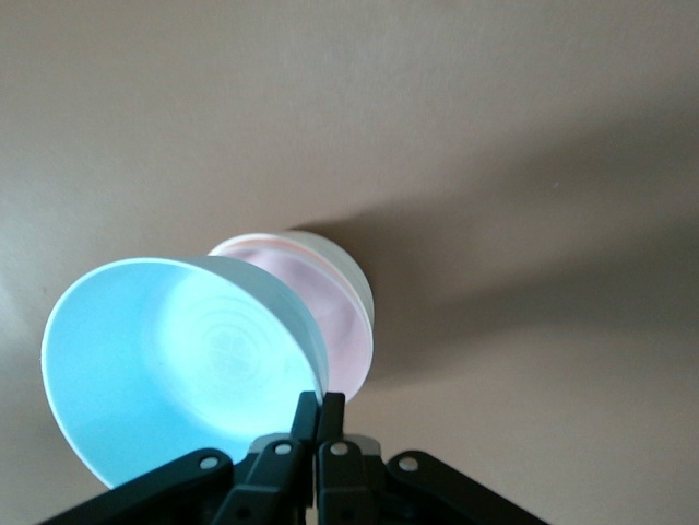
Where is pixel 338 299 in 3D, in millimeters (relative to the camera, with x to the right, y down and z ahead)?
(-8, 19, 236)

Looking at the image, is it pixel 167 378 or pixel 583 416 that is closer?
pixel 167 378

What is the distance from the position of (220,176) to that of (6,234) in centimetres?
22.5

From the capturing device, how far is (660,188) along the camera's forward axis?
0.668ft

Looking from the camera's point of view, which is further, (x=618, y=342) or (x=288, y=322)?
(x=618, y=342)

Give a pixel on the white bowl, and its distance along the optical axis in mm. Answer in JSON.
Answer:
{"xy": [341, 261], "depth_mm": 246}

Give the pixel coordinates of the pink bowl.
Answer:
(336, 317)

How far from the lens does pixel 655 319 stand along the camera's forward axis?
8.86 inches

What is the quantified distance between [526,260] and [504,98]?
87 mm

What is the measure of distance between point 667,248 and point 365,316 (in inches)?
6.23

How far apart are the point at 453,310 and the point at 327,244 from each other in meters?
0.087

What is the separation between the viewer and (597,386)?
0.813 feet

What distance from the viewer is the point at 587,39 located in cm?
19.2

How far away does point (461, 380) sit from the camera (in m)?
0.274

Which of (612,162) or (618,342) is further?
(618,342)

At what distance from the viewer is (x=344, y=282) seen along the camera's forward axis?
0.764ft

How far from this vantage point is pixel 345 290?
23.3 cm

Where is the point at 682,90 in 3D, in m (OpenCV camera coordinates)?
(0.148, -0.078, 0.188)

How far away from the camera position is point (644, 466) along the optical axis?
0.841ft
